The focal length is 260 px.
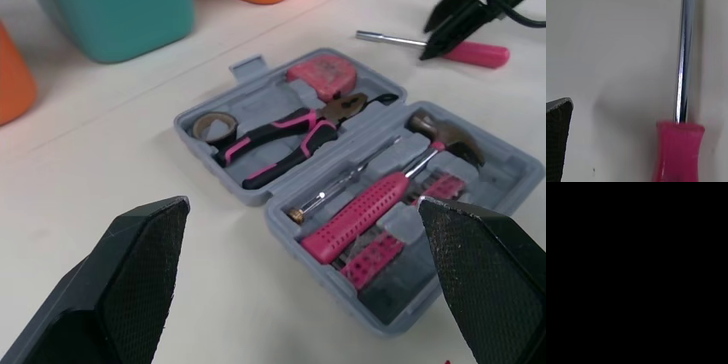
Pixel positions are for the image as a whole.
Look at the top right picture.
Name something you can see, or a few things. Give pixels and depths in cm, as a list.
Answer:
- pink-handled screwdriver [673,178]: 9.9 cm

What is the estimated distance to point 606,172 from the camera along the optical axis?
111 millimetres

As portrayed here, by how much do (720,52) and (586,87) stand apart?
5.9cm

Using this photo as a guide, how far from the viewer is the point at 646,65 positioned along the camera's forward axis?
11.1 centimetres

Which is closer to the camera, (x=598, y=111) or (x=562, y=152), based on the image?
(x=562, y=152)

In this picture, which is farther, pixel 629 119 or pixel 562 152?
pixel 629 119

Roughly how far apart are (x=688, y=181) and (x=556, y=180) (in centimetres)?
4.8

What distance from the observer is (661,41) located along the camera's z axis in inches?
4.36

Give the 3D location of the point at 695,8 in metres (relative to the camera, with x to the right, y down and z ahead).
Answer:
(0.025, -0.035, 0.110)

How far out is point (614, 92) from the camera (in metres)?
0.112

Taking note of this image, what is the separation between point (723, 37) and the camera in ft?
0.357

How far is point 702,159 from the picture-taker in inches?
4.18

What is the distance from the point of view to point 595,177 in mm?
111

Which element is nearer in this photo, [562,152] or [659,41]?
[562,152]

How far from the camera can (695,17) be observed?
11.0 centimetres

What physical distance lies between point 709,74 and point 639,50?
31 mm

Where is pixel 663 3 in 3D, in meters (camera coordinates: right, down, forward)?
(0.011, -0.037, 0.111)

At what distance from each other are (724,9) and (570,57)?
0.226ft
